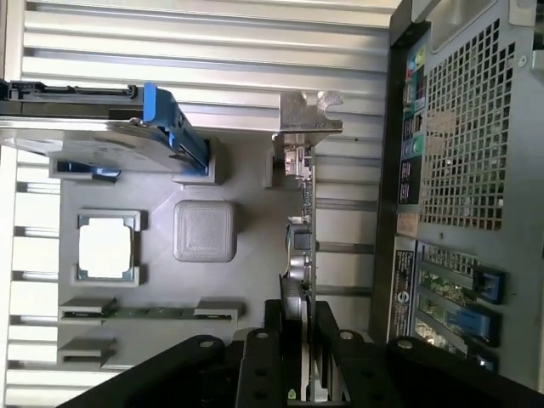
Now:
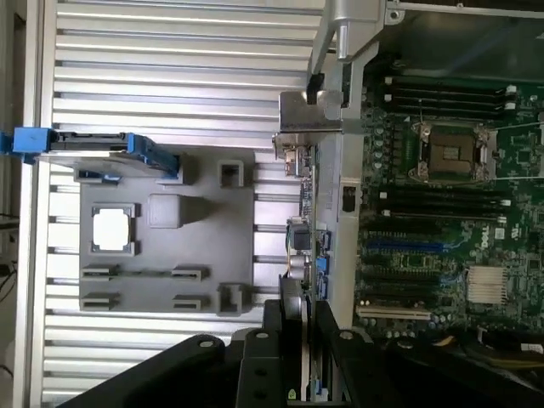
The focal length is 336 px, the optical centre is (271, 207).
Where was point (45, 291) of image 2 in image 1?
[8, 334]
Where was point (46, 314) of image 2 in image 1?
[8, 367]
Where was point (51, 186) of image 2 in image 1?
[18, 184]
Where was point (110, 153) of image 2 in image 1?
[108, 124]
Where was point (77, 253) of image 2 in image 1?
[56, 280]
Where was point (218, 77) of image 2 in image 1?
[261, 34]
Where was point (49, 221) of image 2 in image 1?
[15, 233]
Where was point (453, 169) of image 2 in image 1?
out of view
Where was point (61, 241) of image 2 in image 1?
[32, 263]
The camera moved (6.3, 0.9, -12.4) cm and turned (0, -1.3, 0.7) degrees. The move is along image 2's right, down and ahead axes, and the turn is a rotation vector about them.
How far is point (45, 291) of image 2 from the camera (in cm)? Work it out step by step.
In image 1: (8, 334)
Lens distortion: small
Corrected for the turn = (8, 334) rotated by (0, 1.3, -0.7) degrees = (22, 335)
Shift in y = 335 - 291 = 44 px
Pixels from centre = 335 - 207 = 128 px
Depth = (focal length * move down - pixels from centre * move ahead) / shift = (336 * 0.9 - 128 * (-12.4)) / 44 = (302.4 - (-1587.2)) / 44 = 1889.6 / 44 = 42.9 cm
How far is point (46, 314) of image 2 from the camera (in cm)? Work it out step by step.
In image 1: (8, 367)
Lens distortion: small
Corrected for the turn = (8, 367) rotated by (0, 1.3, -0.7) degrees = (22, 367)
Shift in y = 367 - 314 = 53 px
Pixels from centre = 367 - 207 = 160 px
Depth = (focal length * move down - pixels from centre * move ahead) / shift = (336 * 0.9 - 160 * (-12.4)) / 53 = (302.4 - (-1984)) / 53 = 2286.4 / 53 = 43.1 cm
